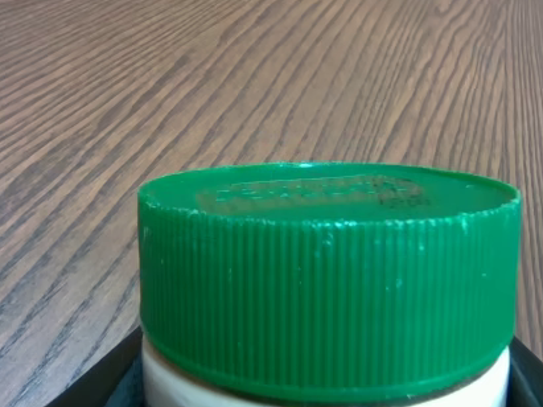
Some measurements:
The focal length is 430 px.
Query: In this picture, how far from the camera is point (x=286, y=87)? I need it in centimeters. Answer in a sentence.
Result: Point (x=286, y=87) lies at roughly 24.4 cm from the camera.
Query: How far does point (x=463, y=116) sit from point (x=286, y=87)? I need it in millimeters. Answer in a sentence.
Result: distance from point (x=286, y=87) to point (x=463, y=116) is roughly 120 mm
